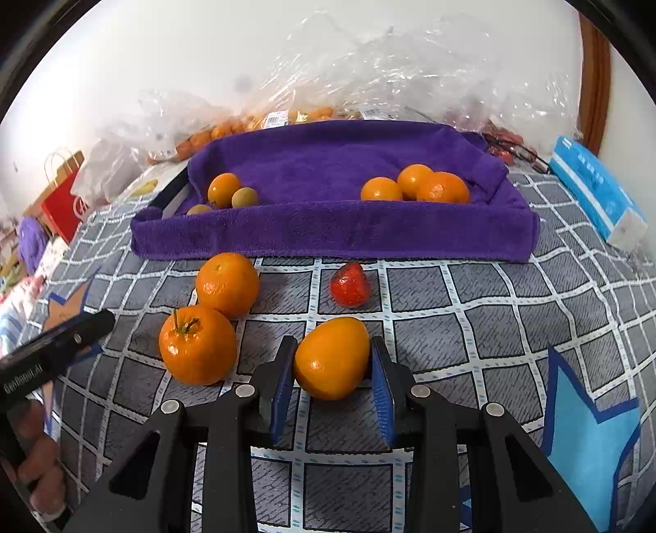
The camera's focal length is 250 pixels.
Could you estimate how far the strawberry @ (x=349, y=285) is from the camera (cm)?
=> 13.1 cm
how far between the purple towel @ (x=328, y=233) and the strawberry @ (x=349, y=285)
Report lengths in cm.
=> 4.2 cm
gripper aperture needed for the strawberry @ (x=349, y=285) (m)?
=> 0.022 m
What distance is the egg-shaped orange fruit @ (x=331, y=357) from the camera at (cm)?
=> 9.8 cm
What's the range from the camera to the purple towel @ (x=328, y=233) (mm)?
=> 157 mm
